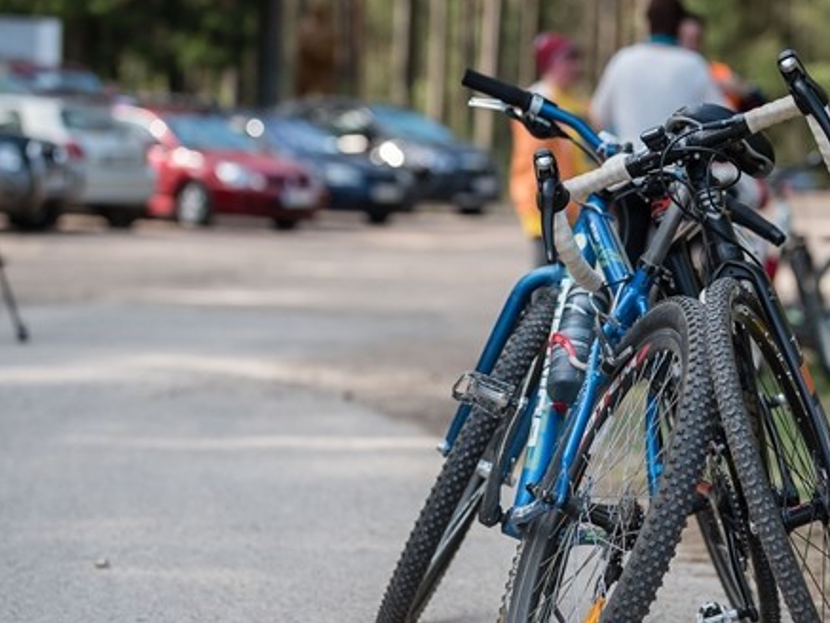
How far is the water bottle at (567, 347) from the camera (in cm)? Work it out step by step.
Endpoints: (582, 289), (558, 405)
Actual size ≈ 29.3 cm
Apparent size = √((582 - 558)² + (405 - 289)²) = 118 px
Focal length ≈ 2210 px
Depth = focal length · actual size / apparent size = 2210 · 29.3 / 118 = 548.8 cm
